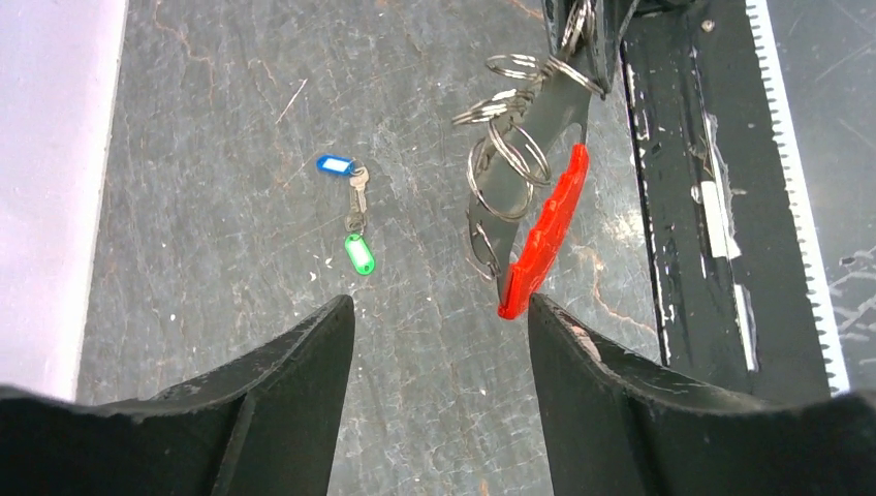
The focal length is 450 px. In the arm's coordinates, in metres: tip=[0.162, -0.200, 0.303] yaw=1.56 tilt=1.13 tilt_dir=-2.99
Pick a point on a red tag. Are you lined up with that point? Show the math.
Red tag: pixel (527, 271)
Spot straight below the gripper: (544, 334)
Offset right in the picture ≈ 0.026 m (as if seen from straight overhead; perspective puts the point's pixel left of the landing spot)
Offset up in the picture ≈ 0.014 m
Picture right, in the arm's axes = (cos(yaw), sin(yaw)) = (cos(1.56), sin(1.56)) = (0.011, 1.000)
Picture up, in the arm's axes = (-sin(yaw), cos(yaw)) = (-1.000, 0.011)
Move = offset right · picture right + offset up · picture up = 0.026 · (0.011, 1.000) + 0.014 · (-1.000, 0.011) = (-0.014, 0.026) m
New position = tip + move = (0.162, -0.200) + (-0.014, 0.026) = (0.148, -0.174) m
Distance to move = √((-0.014)² + 0.026²) = 0.030 m
Lined up (within 0.02 m)? 0.030 ≥ 0.02, so no
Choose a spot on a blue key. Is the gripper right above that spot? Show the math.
Blue key: pixel (333, 164)
Spot straight below the gripper: (544, 334)
Offset right in the picture ≈ -0.229 m
Offset up in the picture ≈ 0.199 m
Picture right, in the arm's axes = (cos(yaw), sin(yaw)) = (cos(1.56), sin(1.56)) = (0.011, 1.000)
Picture up, in the arm's axes = (-sin(yaw), cos(yaw)) = (-1.000, 0.011)
Move = offset right · picture right + offset up · picture up = -0.229 · (0.011, 1.000) + 0.199 · (-1.000, 0.011) = (-0.202, -0.227) m
New position = tip + move = (0.162, -0.200) + (-0.202, -0.227) = (-0.040, -0.427) m
Distance to move = √((-0.202)² + (-0.227)²) = 0.304 m
Lined up (within 0.02 m)? 0.304 ≥ 0.02, so no
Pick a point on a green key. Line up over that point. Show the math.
Green key: pixel (356, 248)
Spot straight below the gripper: (544, 334)
Offset right in the picture ≈ -0.196 m
Offset up in the picture ≈ 0.096 m
Picture right, in the arm's axes = (cos(yaw), sin(yaw)) = (cos(1.56), sin(1.56)) = (0.011, 1.000)
Picture up, in the arm's axes = (-sin(yaw), cos(yaw)) = (-1.000, 0.011)
Move = offset right · picture right + offset up · picture up = -0.196 · (0.011, 1.000) + 0.096 · (-1.000, 0.011) = (-0.098, -0.195) m
New position = tip + move = (0.162, -0.200) + (-0.098, -0.195) = (0.064, -0.395) m
Distance to move = √((-0.098)² + (-0.195)²) = 0.218 m
Already lined up (within 0.02 m)? 0.218 ≥ 0.02, so no
